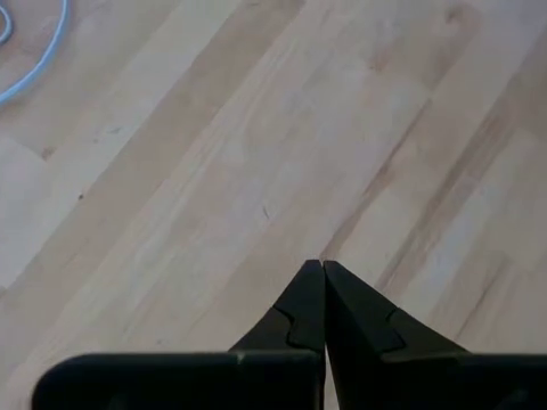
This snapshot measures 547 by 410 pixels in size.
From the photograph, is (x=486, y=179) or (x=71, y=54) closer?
(x=486, y=179)

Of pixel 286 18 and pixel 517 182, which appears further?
pixel 286 18

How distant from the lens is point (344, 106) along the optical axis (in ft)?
1.026

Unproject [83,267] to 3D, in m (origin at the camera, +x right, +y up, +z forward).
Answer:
(-0.152, -0.050, 0.300)

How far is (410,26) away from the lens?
32.3cm

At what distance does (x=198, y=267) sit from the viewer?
29.5 cm

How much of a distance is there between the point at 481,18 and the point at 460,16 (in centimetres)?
1.8

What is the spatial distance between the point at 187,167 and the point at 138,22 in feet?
0.485

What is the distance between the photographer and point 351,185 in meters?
0.300

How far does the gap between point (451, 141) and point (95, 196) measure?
0.300 metres

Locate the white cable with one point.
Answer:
[22,84]

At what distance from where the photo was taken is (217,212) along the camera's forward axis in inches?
11.89

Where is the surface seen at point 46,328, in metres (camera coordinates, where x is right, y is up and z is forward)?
(-0.179, -0.097, 0.292)

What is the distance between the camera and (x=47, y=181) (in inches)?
12.40

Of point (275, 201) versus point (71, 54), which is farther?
point (71, 54)

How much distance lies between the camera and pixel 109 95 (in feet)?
1.072

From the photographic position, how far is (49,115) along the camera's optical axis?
0.326 metres

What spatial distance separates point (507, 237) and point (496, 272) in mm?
30
